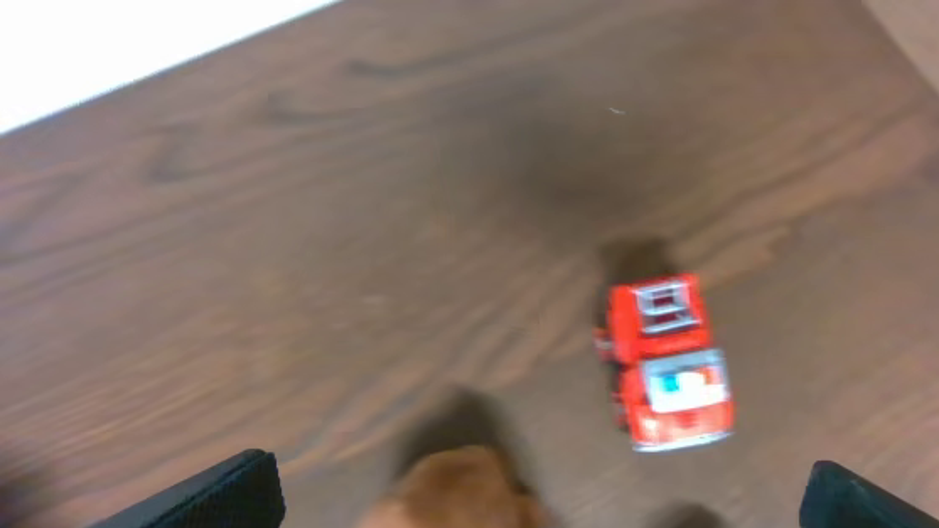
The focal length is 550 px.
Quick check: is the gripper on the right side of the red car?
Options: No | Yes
No
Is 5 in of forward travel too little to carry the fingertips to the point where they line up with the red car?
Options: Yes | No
Yes
